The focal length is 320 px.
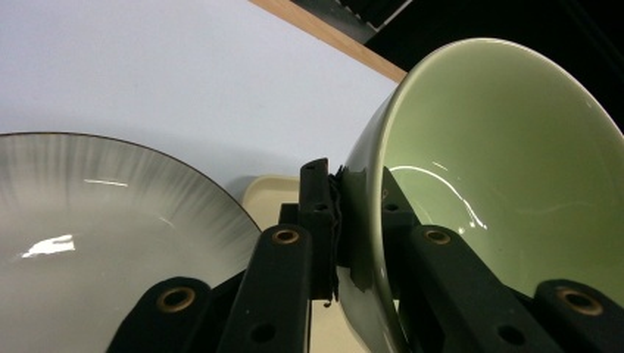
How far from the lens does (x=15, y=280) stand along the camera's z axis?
0.422 feet

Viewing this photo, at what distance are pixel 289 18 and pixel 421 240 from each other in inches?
18.09

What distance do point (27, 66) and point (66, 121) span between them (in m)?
0.036

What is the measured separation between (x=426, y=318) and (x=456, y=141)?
13.1cm

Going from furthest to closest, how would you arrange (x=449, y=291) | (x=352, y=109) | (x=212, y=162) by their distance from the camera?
1. (x=352, y=109)
2. (x=212, y=162)
3. (x=449, y=291)

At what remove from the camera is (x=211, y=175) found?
0.722 feet

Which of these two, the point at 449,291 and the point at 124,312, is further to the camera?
the point at 124,312

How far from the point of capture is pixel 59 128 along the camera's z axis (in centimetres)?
17.0

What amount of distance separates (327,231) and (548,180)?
148 millimetres

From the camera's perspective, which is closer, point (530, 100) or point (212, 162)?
point (530, 100)

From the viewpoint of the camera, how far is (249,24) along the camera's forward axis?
1.115 ft

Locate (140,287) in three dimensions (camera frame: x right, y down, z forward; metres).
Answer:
(-0.085, 0.055, 0.157)

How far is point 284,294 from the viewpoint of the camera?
0.056 meters

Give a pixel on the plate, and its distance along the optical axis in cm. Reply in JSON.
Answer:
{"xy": [89, 236], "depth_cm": 15.1}

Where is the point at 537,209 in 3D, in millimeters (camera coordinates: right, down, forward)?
(121, 18, 170)

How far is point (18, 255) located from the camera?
0.132 m

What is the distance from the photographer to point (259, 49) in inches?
13.05

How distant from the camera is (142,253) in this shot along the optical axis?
0.535ft
